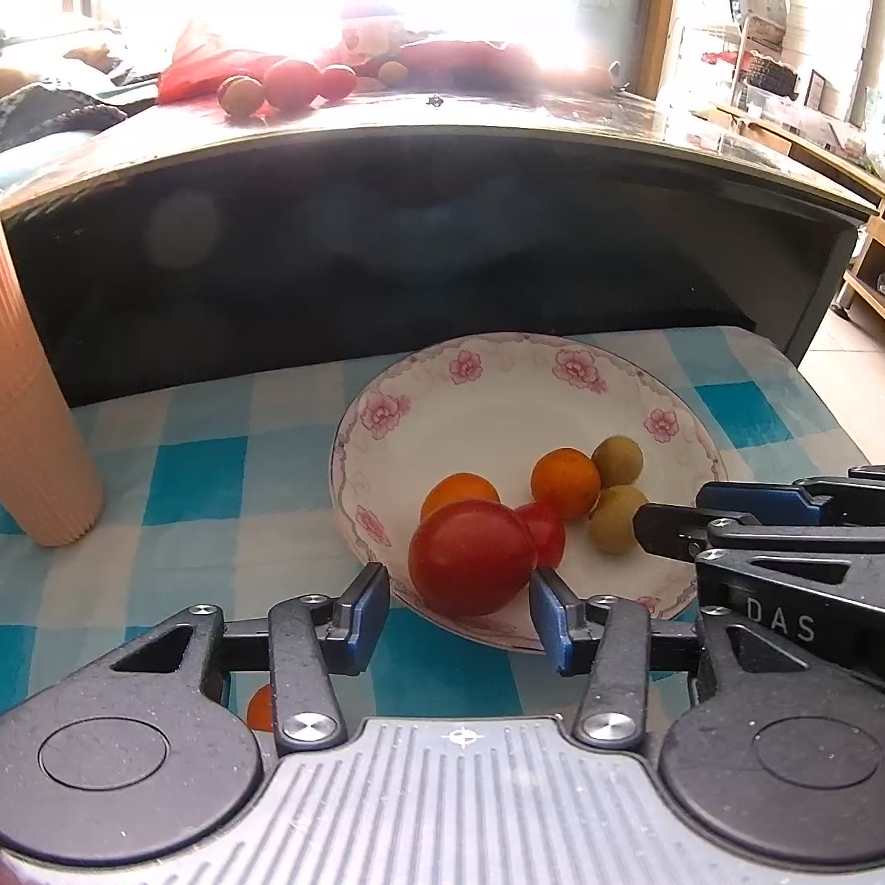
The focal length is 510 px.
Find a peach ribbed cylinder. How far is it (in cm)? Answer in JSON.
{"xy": [41, 450], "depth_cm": 17.1}
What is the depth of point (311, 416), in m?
0.28
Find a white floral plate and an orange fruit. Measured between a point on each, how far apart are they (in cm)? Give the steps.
White floral plate: at (476, 404), depth ≈ 27.5 cm
Orange fruit: at (564, 477), depth ≈ 22.0 cm
Offset across the image ≈ 5.3 cm
Depth offset = 27.5 − 22.0 = 5.5 cm
Straight-line distance = √(offset across the image² + depth offset²) = √(5.3² + 5.5²) = 7.6 cm
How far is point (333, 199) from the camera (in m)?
0.23
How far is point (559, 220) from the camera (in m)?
0.27
